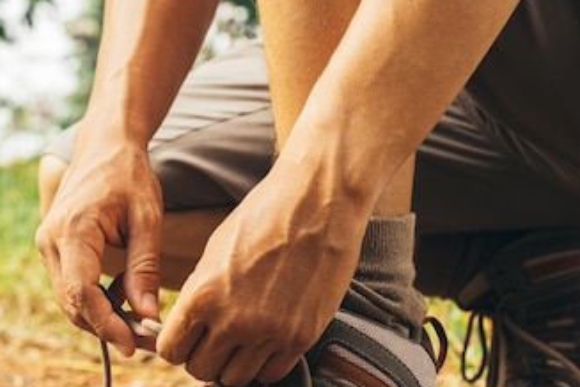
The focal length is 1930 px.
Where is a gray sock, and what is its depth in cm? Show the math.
Location: (387, 276)
Endpoints: (387, 215), (392, 329)
Span in pixels = √((392 - 387)² + (329 - 215)²) = 114 px
Actual span ≈ 7.2 cm
Distance = focal length · actual span / span in pixels = 1930 · 7.2 / 114 = 121.9 cm
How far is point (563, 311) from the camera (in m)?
1.541
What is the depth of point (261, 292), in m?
1.102
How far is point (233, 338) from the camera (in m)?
1.121
